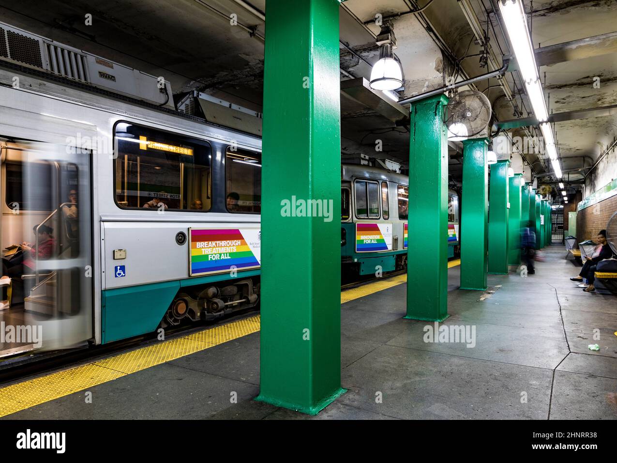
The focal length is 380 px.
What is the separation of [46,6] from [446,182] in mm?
6941

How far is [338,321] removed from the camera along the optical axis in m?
3.21

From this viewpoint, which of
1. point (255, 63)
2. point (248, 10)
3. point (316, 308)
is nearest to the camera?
point (316, 308)

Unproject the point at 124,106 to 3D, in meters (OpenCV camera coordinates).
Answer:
(-2.09, -1.42, 4.26)

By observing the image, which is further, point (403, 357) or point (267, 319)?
point (403, 357)

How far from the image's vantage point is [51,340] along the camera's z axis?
147 inches

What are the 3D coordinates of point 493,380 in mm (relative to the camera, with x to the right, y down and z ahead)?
(1693, 1364, 3441)

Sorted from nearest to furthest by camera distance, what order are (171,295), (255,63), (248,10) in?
(171,295) < (248,10) < (255,63)

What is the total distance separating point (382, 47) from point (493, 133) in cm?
596

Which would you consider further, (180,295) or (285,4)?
(180,295)

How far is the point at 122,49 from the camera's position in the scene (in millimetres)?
7336

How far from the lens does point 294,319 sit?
2.92 metres

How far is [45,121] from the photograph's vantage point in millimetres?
3579

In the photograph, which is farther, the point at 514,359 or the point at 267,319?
the point at 514,359

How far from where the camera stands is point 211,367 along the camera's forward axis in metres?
3.77

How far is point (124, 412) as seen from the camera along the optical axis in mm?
2857

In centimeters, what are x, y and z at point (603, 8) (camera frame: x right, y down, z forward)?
(483, -364, 617)

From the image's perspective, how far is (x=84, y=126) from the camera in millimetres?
3886

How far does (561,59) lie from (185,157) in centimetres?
613

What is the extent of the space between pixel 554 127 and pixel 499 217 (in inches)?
185

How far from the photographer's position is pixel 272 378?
3002mm

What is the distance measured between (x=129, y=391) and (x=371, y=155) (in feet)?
48.0
